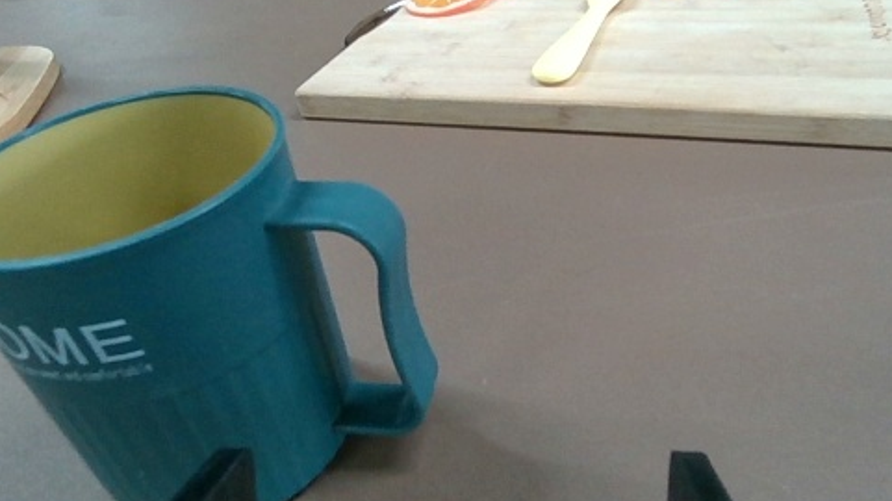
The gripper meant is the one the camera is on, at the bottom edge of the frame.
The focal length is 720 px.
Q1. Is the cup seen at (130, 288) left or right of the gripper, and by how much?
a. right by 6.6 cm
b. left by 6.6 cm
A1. b

